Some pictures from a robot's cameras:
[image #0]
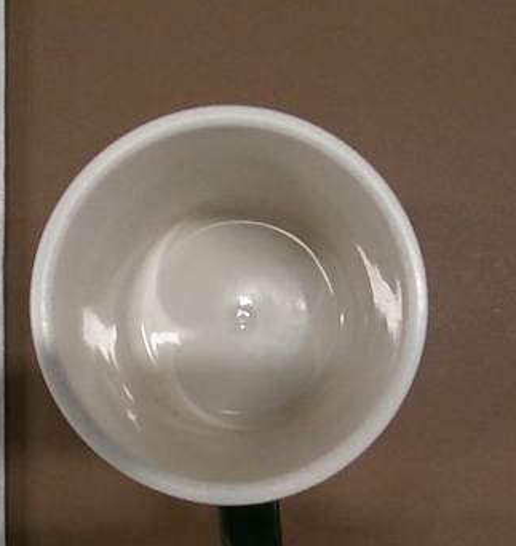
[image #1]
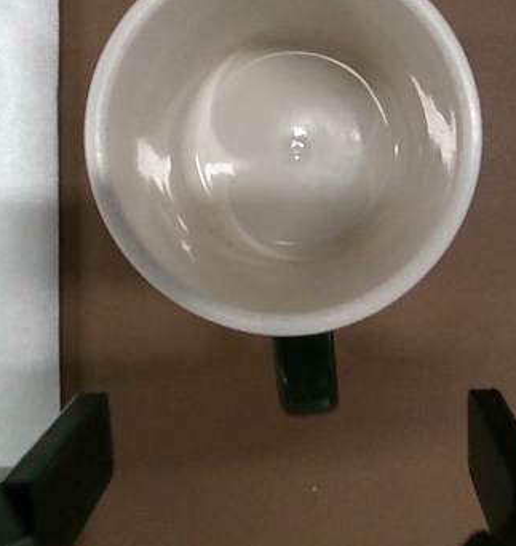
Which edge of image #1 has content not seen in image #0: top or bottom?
bottom
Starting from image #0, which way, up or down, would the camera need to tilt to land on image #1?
down
